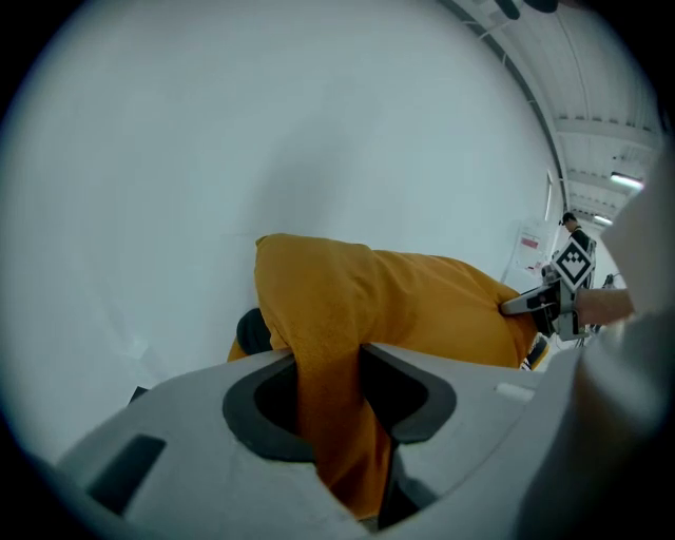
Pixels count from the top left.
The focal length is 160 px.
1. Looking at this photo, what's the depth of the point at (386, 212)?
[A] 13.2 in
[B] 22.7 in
[B]
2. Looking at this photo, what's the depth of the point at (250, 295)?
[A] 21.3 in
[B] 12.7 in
[A]
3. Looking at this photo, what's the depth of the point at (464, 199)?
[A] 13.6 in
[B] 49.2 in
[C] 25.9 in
[C]
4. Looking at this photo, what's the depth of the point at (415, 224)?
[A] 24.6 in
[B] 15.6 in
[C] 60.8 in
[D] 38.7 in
[A]
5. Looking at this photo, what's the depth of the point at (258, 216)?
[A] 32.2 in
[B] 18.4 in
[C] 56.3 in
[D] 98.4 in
[B]
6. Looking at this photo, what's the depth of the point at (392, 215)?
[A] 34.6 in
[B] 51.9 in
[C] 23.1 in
[C]
